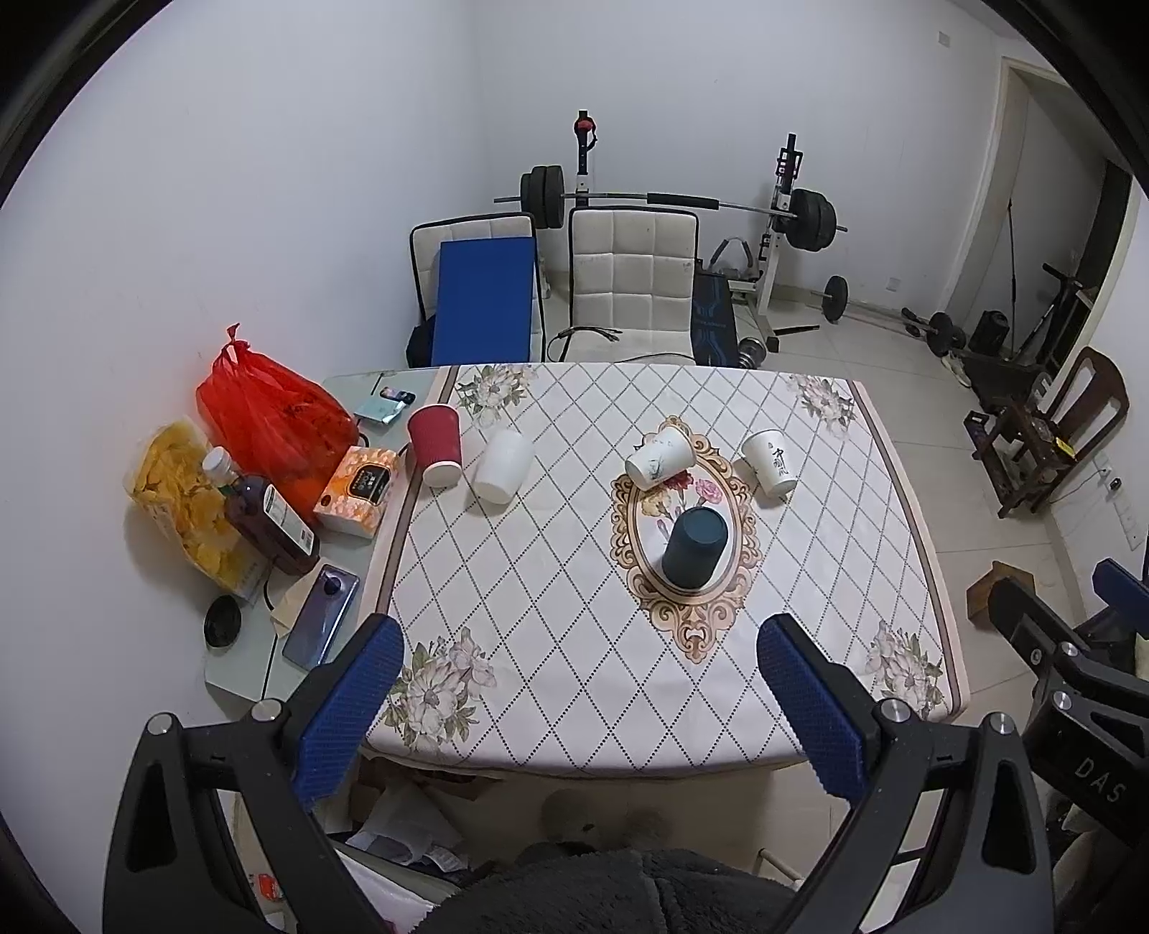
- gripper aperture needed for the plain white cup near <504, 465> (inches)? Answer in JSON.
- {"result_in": 2.8}
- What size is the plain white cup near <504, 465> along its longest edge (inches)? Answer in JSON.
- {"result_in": 4.3}
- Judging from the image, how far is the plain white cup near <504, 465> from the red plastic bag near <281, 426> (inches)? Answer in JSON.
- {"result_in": 14.1}
